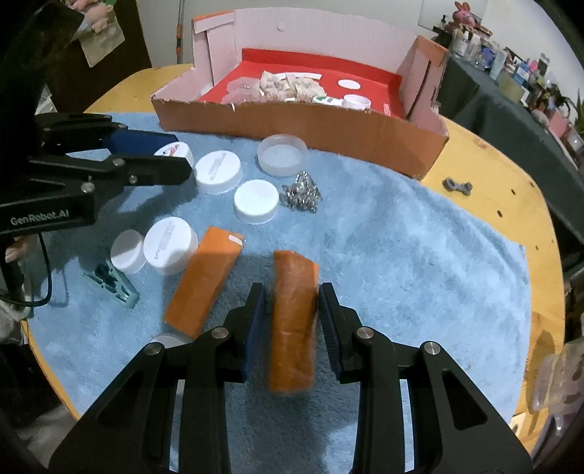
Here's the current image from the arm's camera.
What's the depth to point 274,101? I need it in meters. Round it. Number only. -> 0.14
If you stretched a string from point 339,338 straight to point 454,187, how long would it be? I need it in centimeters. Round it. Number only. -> 19
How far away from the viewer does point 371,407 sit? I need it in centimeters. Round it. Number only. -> 4
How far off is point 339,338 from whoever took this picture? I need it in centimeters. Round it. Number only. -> 7
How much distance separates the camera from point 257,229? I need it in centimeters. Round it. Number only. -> 15
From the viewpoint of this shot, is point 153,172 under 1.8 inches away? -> No
